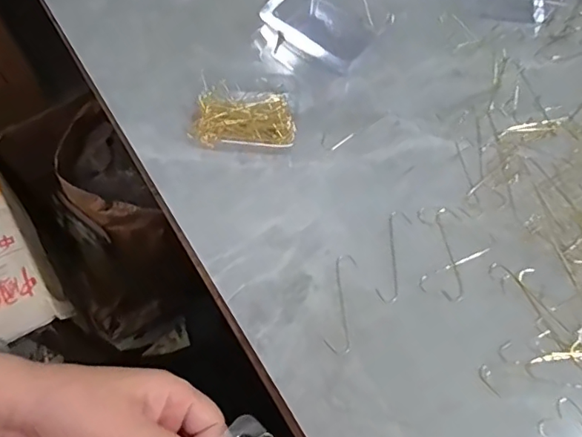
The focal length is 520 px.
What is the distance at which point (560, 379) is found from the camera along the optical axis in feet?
1.022

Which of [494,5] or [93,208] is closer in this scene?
[494,5]

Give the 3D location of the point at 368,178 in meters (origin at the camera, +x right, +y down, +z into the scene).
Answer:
(0.054, -0.028, 0.361)

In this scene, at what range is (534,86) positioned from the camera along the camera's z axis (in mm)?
399

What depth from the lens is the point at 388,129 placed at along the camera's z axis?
1.244 feet

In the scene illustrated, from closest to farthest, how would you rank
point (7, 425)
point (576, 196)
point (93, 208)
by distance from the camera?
point (7, 425) < point (576, 196) < point (93, 208)

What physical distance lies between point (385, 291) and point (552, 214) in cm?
13.0

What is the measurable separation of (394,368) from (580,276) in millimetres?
138

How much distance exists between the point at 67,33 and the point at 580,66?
15.94 inches

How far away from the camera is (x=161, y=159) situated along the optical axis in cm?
36.2

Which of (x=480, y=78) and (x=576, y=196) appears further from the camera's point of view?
(x=480, y=78)

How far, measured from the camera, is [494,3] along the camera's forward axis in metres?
0.432

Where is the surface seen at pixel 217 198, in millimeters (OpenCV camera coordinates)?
(-51, -14, 354)

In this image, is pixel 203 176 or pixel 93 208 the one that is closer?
pixel 203 176

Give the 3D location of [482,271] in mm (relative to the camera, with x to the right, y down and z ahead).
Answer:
(123, 34, 337)

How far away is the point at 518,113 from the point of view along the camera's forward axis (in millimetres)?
388

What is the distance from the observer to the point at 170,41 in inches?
16.06

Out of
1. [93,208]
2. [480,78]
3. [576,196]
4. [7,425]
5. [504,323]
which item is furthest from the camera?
[93,208]

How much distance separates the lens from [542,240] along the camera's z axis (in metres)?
0.348

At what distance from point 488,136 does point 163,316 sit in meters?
0.774

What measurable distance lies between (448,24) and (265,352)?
30.1cm

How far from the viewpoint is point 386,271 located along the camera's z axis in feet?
1.096

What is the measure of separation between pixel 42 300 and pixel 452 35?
0.521 meters
